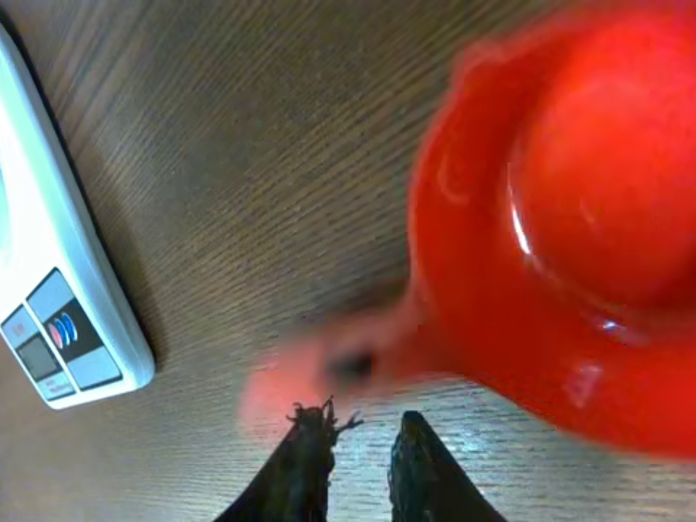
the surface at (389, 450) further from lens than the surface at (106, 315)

no

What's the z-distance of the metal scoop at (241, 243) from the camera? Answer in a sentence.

I can't answer that: there isn't a metal scoop in the photo.

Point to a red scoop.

(632, 218)

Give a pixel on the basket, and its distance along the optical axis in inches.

I'd need a view that shows the basket, and this one doesn't.

